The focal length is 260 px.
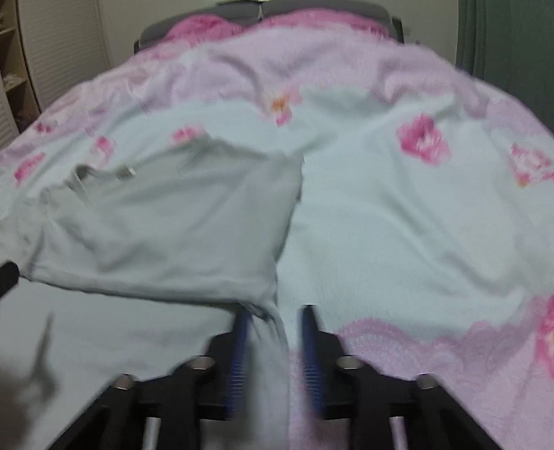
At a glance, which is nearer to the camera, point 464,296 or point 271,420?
point 271,420

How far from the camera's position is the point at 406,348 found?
0.393 feet

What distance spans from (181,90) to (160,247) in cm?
26.8

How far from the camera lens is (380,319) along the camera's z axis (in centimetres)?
13.2

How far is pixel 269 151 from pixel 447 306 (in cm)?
19.2

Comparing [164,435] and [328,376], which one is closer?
[164,435]

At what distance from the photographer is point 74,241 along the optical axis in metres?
0.186

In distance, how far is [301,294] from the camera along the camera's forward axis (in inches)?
5.91

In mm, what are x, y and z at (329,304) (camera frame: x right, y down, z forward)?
(30, 46, 144)

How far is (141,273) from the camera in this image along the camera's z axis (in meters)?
0.156

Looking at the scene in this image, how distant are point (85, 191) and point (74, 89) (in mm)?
706

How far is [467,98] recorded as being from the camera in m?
0.256

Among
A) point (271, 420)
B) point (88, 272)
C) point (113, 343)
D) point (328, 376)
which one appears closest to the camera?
point (328, 376)

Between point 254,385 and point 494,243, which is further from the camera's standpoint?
point 494,243

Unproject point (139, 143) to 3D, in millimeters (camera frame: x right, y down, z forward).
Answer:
(-157, -97, 261)

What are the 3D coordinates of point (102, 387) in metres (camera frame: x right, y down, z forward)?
(-0.105, 0.095, 0.107)

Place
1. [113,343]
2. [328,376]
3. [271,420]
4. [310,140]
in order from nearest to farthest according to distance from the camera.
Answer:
[328,376], [271,420], [113,343], [310,140]

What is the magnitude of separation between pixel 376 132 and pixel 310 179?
100 millimetres

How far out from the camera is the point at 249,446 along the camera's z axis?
0.093 m

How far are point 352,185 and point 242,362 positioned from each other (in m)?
0.161

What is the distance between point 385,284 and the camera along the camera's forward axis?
0.145 metres

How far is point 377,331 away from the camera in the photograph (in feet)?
0.423

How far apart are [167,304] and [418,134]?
27.8 cm
